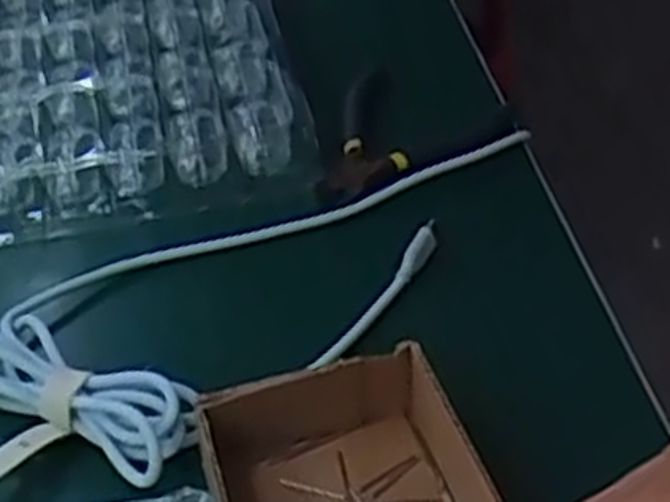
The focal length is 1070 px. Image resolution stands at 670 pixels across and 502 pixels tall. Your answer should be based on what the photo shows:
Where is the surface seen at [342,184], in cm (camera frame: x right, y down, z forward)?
(0.4, -3.1, 50.4)

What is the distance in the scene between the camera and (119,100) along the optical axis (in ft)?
1.838

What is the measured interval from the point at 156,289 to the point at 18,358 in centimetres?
8.9

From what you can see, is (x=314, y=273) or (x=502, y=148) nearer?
(x=314, y=273)

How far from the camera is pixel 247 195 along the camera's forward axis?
0.497 m

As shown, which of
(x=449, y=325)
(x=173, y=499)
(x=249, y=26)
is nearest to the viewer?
(x=173, y=499)

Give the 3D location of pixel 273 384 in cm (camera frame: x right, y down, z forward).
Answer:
(-2.1, 4.5, 36.0)

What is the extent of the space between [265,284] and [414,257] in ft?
0.220

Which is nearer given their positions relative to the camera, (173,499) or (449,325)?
(173,499)

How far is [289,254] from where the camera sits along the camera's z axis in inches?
18.84

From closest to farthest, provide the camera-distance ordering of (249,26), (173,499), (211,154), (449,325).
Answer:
1. (173,499)
2. (449,325)
3. (211,154)
4. (249,26)

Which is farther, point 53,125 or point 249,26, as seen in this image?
point 249,26

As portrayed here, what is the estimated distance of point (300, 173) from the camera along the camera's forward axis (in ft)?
1.654

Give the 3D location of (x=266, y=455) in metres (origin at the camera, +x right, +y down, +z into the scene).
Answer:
(-0.024, 0.071, 0.373)

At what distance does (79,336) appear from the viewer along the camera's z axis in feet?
1.454

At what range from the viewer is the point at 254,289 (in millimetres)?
469

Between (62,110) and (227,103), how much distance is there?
0.283ft

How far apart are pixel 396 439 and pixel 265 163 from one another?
0.177m

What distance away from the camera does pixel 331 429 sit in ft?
1.251

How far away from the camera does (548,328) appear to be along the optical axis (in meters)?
0.464

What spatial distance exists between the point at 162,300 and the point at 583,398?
0.182 metres

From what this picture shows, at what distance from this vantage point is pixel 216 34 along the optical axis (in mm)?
617

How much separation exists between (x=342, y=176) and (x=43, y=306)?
0.155 m
